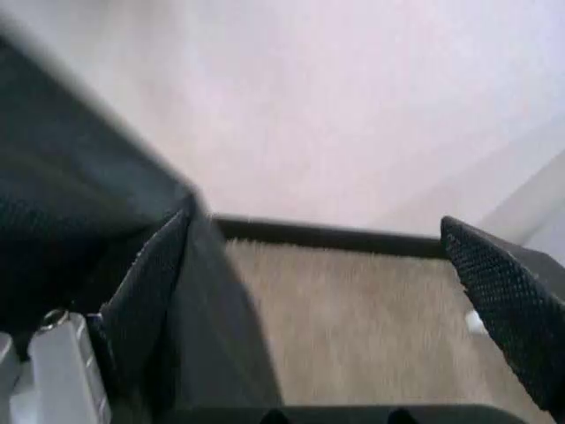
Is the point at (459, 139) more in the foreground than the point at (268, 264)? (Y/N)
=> Y.
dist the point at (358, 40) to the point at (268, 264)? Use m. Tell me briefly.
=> I get 0.358 m.
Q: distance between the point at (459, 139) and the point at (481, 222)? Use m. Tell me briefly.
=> About 0.207 m.
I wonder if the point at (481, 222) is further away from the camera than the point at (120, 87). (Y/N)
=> Y.
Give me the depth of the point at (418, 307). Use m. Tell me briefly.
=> 0.586 m.
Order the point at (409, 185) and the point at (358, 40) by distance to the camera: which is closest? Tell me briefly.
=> The point at (358, 40) is closest.
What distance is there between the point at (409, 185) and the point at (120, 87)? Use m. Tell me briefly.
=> About 0.491 m.
